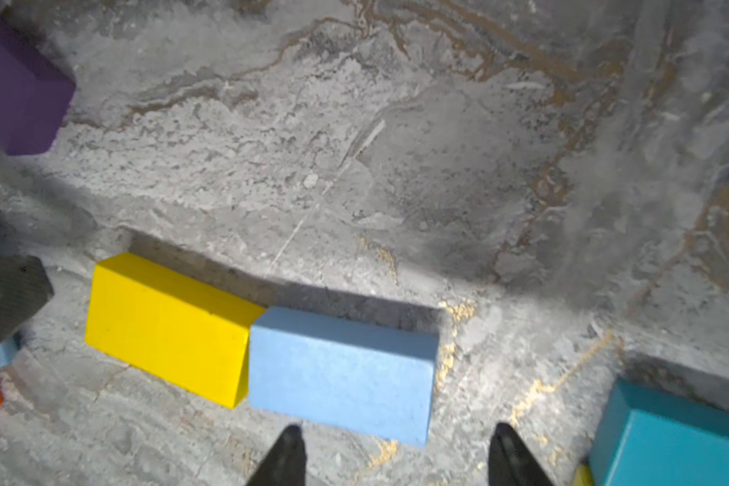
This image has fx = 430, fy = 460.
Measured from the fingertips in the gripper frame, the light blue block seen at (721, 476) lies 8.5 centimeters right, 2.3 centimeters down and 1.0 centimeters forward.
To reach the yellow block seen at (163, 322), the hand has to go left.
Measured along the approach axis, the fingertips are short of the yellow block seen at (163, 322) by 4.6 centimeters.
